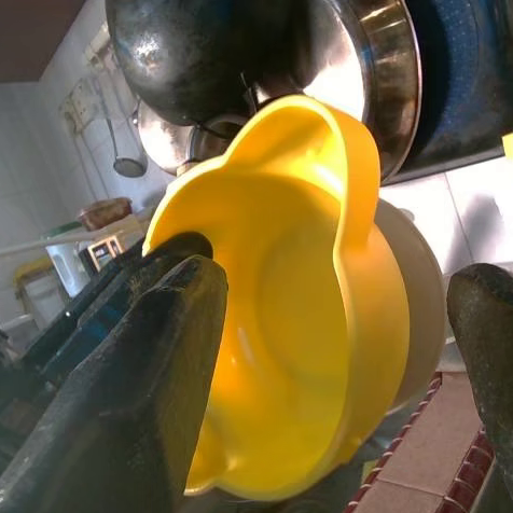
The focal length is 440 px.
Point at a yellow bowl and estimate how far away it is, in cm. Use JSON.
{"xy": [276, 350], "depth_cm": 18.2}
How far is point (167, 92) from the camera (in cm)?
52.2
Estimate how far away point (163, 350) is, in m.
0.064
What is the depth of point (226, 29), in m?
0.468
